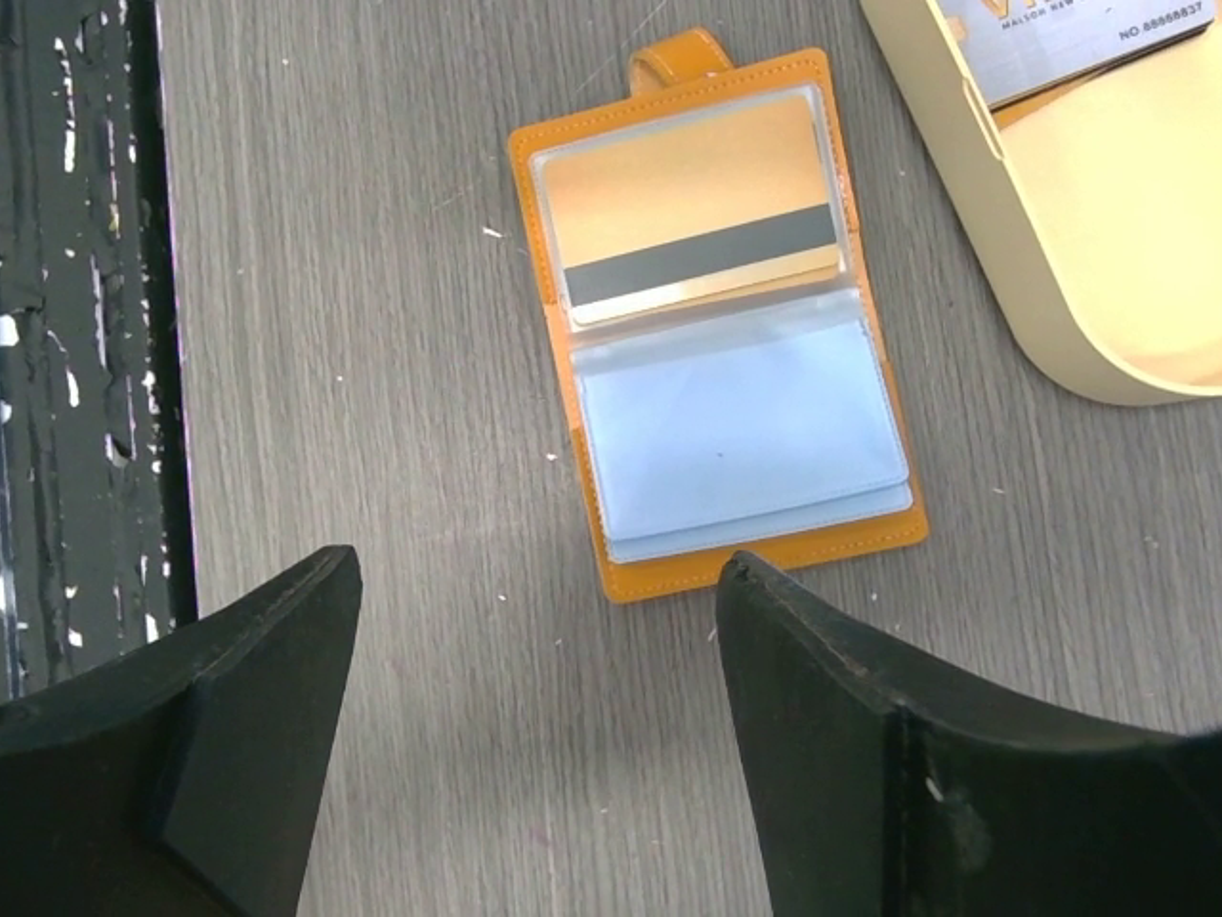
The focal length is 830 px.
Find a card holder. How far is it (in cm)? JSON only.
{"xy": [684, 182], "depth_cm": 26.0}
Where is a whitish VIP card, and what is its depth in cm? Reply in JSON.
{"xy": [1032, 42], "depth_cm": 25.3}
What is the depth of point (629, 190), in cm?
26.2
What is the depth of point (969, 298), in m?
0.262
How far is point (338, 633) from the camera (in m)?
0.139
